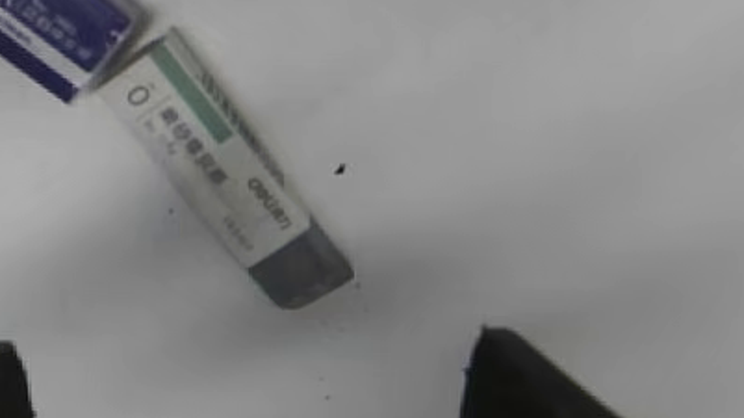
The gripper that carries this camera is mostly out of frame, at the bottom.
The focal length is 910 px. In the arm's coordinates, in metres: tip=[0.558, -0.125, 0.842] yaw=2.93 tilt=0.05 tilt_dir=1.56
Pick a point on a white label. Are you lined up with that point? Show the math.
White label: at (156, 95)
Going straight down, the gripper lands at: (239, 188)
Error right in the picture ≈ -0.016 m
Error up in the picture ≈ 0.020 m
Picture right, in the arm's axes = (cos(yaw), sin(yaw)) = (cos(2.93), sin(2.93)) = (-0.978, 0.210)
Picture up, in the arm's axes = (-sin(yaw), cos(yaw)) = (-0.210, -0.978)
Move = error right * picture right + error up * picture up = -0.016 * (-0.978, 0.210) + 0.020 * (-0.210, -0.978) = (0.011, -0.023) m
Target = tip + move = (0.558, -0.125) + (0.011, -0.023) = (0.569, -0.148) m
Length of the move = sqrt(0.011^2 + (-0.023)^2) = 0.025 m
Lined up (within 0.02 m)? 0.025 >= 0.02, so no
